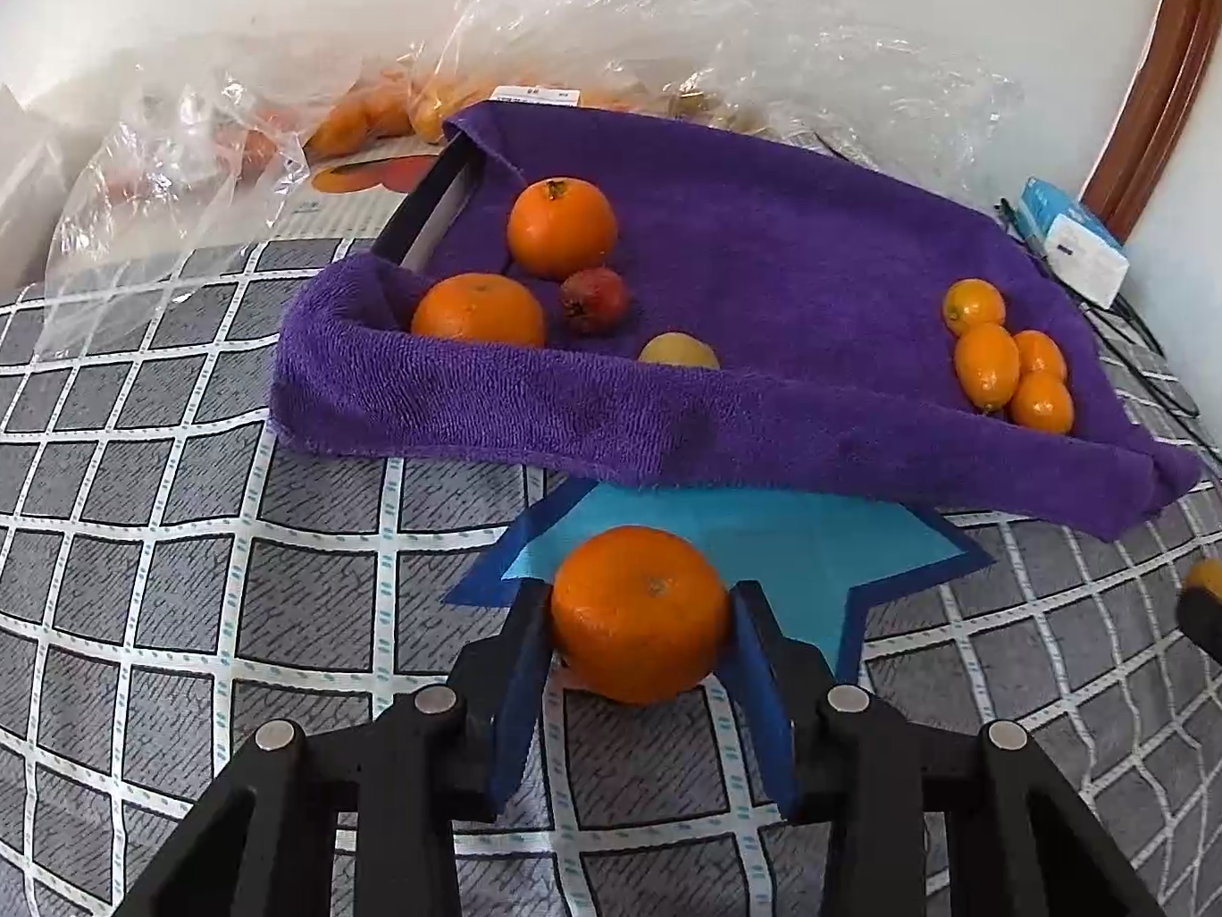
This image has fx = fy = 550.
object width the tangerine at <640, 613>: 37 millimeters
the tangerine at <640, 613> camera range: 103 millimeters
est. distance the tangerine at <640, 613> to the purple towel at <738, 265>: 180 millimeters
